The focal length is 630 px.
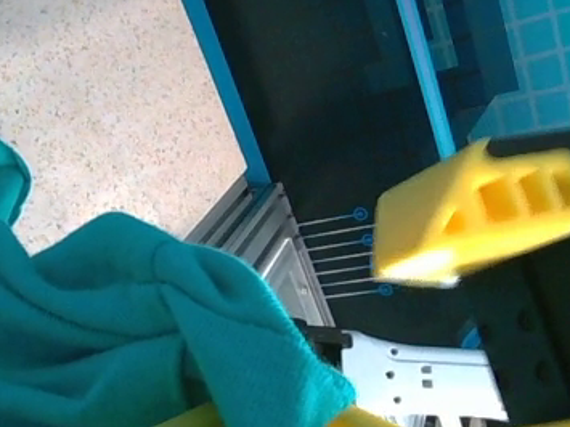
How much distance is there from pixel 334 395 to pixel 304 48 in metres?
0.64

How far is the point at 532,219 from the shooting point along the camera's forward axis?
0.497ft

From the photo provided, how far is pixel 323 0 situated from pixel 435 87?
0.491ft

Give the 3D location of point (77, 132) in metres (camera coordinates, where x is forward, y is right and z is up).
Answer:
(0.470, -0.158, 0.062)

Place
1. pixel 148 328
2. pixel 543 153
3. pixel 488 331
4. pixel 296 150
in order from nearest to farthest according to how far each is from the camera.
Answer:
pixel 148 328, pixel 543 153, pixel 488 331, pixel 296 150

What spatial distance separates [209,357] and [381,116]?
0.63 m

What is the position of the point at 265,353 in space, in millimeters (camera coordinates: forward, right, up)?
(82, -3, -18)

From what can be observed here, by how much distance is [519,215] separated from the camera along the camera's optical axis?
0.15 meters

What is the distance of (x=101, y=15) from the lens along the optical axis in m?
0.52

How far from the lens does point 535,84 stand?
2.056ft

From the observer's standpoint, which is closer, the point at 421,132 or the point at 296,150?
the point at 421,132

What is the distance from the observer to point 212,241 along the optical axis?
63.4 cm

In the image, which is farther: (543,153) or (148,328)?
(543,153)

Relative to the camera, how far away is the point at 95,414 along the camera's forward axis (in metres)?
0.10

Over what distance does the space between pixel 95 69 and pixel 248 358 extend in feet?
1.52

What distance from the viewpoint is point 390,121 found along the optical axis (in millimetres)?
691

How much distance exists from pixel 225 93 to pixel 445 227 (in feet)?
1.92

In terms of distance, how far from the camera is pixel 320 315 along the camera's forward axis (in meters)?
0.81

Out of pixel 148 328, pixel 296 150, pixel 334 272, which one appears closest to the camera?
pixel 148 328

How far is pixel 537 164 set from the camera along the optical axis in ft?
0.51

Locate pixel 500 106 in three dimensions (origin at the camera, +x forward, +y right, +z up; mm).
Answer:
(648, 223, 111)

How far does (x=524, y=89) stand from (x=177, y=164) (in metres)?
0.36

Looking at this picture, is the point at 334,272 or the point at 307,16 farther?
the point at 334,272
